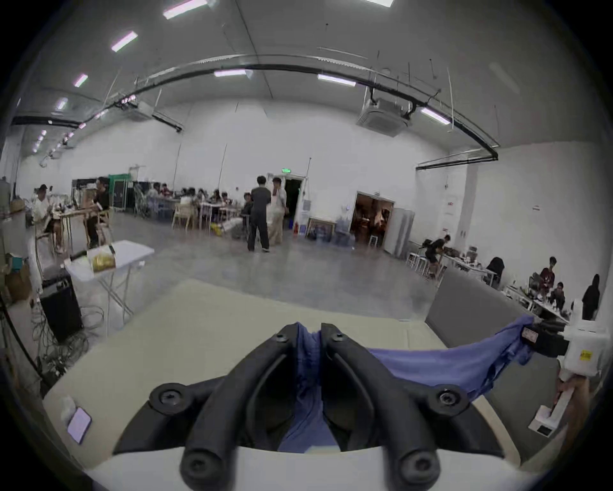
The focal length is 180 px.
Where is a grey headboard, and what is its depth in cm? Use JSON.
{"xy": [460, 317], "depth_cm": 85.0}
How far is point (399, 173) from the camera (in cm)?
634.3
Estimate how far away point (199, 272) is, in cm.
239.5
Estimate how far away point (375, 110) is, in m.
2.718
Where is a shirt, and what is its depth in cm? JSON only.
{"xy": [260, 195], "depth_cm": 370.1}
